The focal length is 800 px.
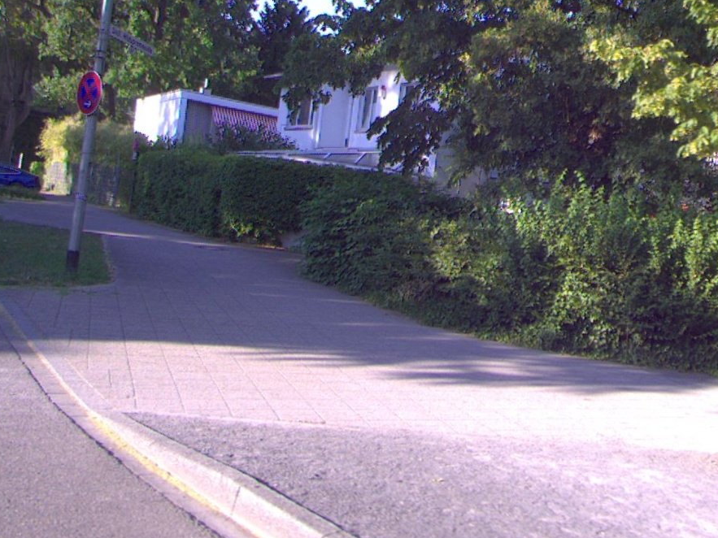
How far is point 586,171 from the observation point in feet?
38.8

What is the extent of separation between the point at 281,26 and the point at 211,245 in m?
40.9

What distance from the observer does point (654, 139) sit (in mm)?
10281

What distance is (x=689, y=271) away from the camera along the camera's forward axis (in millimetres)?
9602

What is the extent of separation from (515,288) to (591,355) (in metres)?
1.30

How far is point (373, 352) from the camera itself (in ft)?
28.9

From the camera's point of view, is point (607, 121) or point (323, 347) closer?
point (323, 347)

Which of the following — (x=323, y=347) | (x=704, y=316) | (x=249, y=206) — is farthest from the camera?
(x=249, y=206)

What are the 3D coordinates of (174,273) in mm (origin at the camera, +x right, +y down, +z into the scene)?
(-3065, 53, 14704)

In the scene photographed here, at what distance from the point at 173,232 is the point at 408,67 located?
1489cm

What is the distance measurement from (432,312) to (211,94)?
1796 inches

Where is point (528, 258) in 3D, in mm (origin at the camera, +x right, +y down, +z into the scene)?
(2162, -113, 10082)

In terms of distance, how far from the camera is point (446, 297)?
38.9 ft

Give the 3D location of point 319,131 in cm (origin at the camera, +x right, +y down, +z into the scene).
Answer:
(-129, -471, 2914)

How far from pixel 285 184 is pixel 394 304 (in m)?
10.5

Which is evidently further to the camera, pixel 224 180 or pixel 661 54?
pixel 224 180

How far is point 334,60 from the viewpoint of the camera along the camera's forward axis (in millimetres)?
15697

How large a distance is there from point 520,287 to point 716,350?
8.58 feet

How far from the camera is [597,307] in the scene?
9662 mm

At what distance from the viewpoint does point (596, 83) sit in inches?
414

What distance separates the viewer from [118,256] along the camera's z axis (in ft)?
54.9

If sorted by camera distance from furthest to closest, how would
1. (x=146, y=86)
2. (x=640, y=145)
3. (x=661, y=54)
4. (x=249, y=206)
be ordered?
1. (x=146, y=86)
2. (x=249, y=206)
3. (x=640, y=145)
4. (x=661, y=54)

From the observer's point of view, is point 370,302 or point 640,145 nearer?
point 640,145
